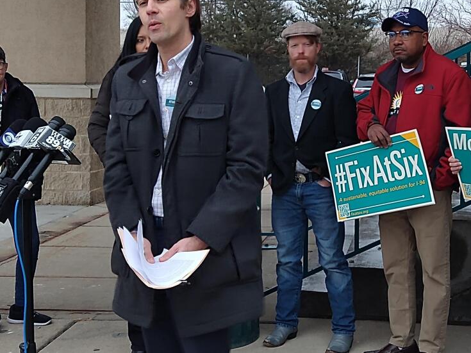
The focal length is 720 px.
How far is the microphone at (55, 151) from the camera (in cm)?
332.4
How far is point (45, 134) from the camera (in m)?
3.338
